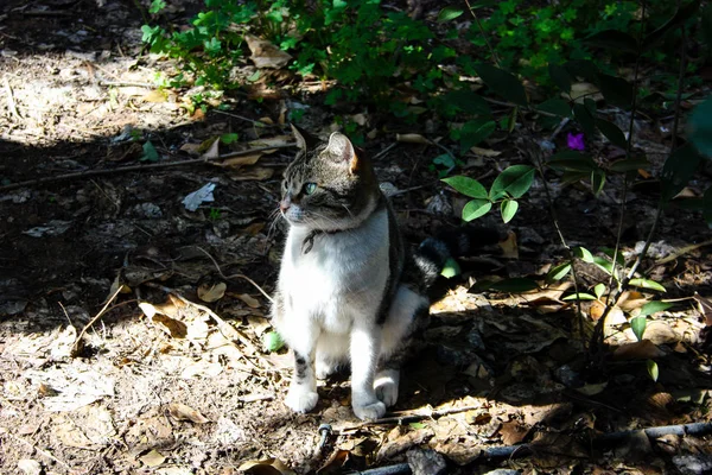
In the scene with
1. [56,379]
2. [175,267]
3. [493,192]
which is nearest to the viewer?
[493,192]

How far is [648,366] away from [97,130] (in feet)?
12.7

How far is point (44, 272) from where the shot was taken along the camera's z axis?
158 inches

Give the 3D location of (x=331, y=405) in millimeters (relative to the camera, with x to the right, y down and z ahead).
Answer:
(-117, 810, 3604)

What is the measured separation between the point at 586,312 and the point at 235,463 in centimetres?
212

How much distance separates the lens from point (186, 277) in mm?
4203

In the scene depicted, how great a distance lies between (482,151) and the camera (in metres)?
5.30

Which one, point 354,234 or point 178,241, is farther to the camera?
point 178,241

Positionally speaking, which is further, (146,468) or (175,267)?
(175,267)

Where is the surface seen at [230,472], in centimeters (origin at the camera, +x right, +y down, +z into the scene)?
(-52, 97, 308)

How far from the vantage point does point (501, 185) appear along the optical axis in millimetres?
2922

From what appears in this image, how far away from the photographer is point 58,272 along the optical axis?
403 cm

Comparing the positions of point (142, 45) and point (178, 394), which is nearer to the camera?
point (178, 394)

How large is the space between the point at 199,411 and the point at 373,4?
2949mm

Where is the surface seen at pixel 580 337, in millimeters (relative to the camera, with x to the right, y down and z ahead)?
(1176, 524, 3908)

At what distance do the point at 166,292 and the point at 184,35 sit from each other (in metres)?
2.19

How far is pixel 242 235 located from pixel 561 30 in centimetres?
312

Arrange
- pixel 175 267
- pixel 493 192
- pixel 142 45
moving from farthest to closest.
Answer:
pixel 142 45
pixel 175 267
pixel 493 192

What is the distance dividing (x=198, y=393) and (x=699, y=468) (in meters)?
2.23

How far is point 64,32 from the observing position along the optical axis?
6102 mm

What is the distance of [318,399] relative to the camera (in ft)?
11.9

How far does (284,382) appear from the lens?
369cm

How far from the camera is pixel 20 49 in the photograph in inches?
231
